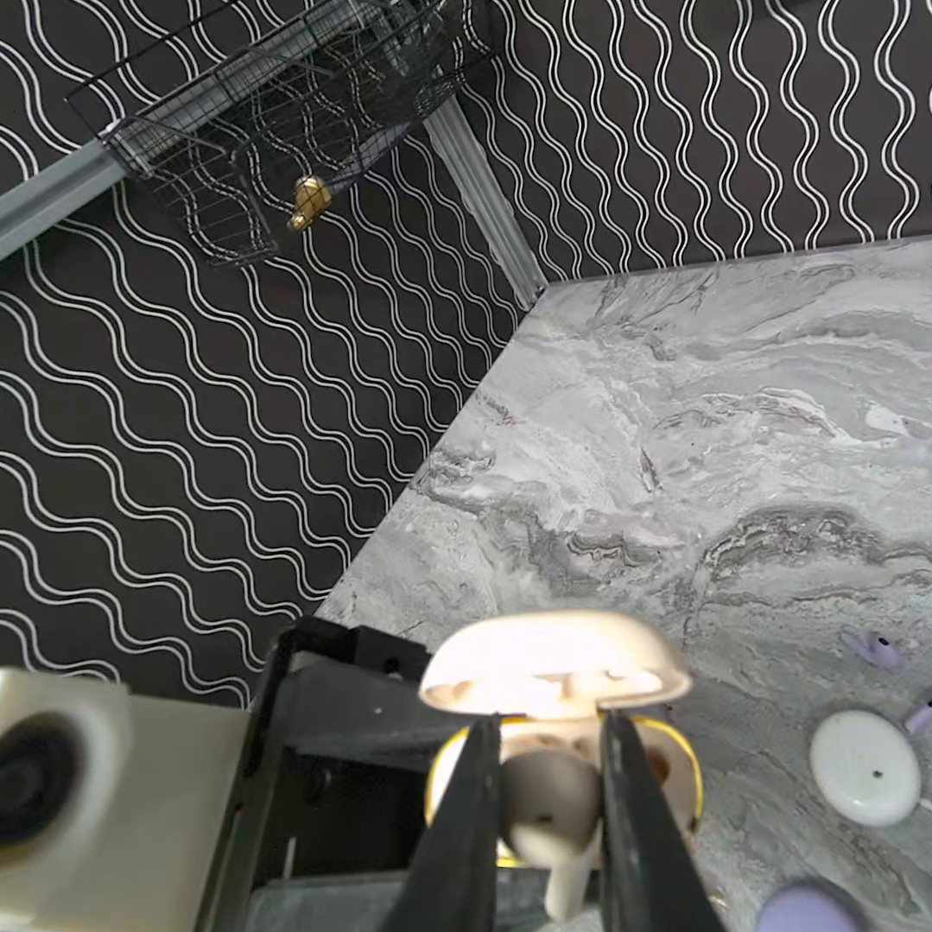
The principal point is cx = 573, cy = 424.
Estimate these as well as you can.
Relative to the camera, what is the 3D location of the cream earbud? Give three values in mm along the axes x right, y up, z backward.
0, -48, -75
